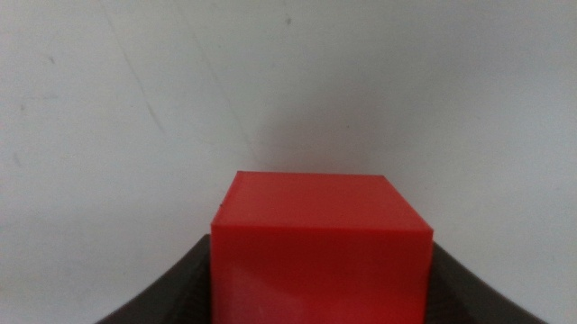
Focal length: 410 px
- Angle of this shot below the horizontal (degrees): 78
